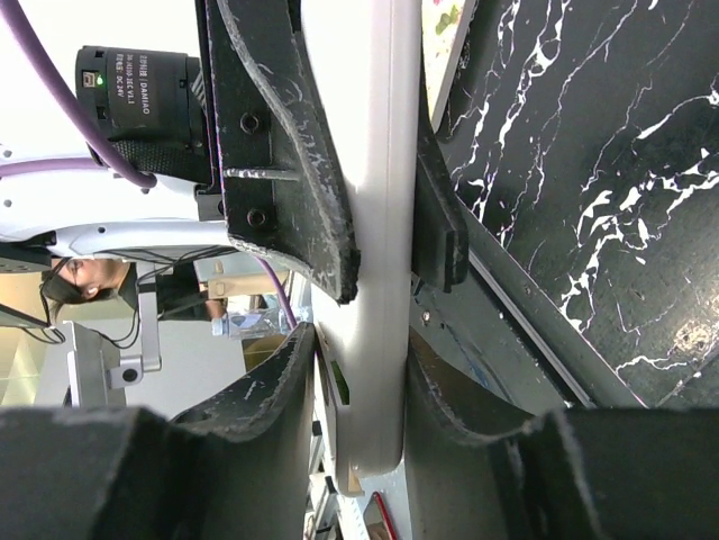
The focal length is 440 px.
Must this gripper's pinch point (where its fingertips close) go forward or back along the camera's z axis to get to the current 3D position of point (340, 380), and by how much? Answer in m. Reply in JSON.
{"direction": "back", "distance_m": 0.034}

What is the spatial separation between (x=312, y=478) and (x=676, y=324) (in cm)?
76.4

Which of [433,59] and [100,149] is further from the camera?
[433,59]

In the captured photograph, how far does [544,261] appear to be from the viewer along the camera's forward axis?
31.4 cm

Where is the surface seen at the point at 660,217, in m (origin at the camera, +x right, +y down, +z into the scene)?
(0.161, -0.031, 0.237)

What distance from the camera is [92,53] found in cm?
19.3

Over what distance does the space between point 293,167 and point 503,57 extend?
299 mm

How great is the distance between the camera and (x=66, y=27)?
561mm

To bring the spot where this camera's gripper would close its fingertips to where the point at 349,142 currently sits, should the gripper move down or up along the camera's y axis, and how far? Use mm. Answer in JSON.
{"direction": "up", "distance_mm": 47}

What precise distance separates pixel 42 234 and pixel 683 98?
451 mm

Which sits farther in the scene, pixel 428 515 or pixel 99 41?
pixel 99 41

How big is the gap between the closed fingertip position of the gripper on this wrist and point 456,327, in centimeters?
27.8

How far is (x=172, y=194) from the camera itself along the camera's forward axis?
0.933 feet

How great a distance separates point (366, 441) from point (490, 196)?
11.50 inches

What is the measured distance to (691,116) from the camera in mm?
220

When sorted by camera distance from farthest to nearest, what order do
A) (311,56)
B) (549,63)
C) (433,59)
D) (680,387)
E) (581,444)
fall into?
(433,59) > (549,63) > (680,387) > (311,56) > (581,444)

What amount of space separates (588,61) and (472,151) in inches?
4.86

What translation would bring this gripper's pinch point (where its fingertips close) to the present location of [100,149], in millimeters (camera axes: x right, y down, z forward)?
(-110, -73, 35)

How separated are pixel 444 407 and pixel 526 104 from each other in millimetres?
307

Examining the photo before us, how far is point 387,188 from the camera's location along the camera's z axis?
93 mm

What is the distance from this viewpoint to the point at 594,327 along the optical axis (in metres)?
0.277

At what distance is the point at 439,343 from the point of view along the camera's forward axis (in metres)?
0.436

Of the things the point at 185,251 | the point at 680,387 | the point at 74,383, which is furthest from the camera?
the point at 185,251

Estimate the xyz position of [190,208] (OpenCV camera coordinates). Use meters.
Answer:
(-0.116, -0.044, 0.294)

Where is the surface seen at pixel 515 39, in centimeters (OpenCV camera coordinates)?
(11.5, -17.8, 33.0)

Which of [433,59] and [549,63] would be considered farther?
[433,59]

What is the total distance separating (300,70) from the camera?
11.1 cm
